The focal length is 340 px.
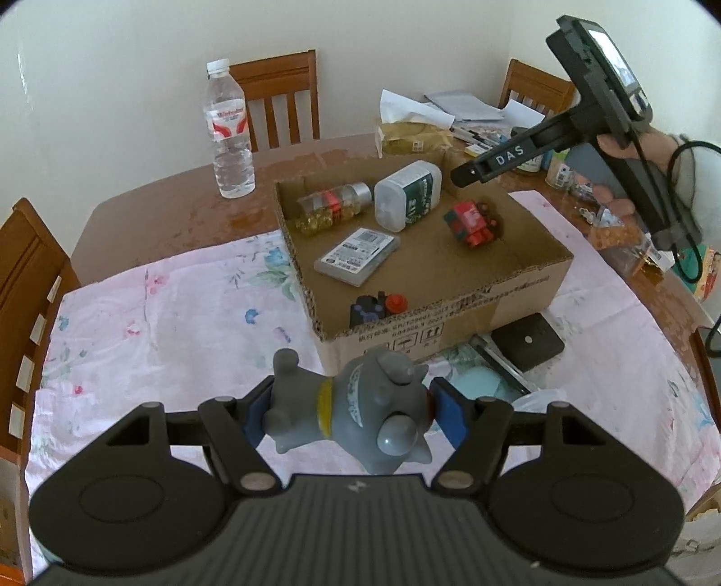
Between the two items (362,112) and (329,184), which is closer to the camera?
(329,184)

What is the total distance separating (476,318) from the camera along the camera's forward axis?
0.901 ft

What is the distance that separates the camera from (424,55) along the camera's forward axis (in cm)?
109.2

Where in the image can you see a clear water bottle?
(228, 131)

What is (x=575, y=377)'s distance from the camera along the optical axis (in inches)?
10.85

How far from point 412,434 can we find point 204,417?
0.072 m

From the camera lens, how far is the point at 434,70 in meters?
1.156

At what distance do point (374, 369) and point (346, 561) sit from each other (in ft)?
0.295

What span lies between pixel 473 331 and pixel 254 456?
10.11 inches

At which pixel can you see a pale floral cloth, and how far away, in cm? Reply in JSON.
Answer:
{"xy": [157, 325], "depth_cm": 32.0}

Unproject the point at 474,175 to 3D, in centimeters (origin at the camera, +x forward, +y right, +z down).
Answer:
(24.6, 9.5, -10.3)

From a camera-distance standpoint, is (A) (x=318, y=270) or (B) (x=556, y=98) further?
(B) (x=556, y=98)

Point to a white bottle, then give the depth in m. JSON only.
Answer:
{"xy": [408, 193], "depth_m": 0.357}

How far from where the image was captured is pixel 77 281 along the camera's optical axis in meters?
0.378

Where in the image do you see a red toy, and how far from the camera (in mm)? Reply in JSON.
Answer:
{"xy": [473, 222], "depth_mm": 346}

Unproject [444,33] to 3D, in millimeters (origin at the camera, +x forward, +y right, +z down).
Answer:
(1028, 363, -1120)

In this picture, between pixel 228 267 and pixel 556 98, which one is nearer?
pixel 228 267

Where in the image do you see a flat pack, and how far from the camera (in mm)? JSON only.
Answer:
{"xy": [358, 257], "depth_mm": 341}

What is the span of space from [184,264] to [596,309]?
1.668 feet

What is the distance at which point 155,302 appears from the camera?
341 mm

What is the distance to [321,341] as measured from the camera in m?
0.221

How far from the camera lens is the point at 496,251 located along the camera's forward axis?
1.208 ft

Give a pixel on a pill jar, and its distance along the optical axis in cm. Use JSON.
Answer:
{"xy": [335, 205], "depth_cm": 37.6}
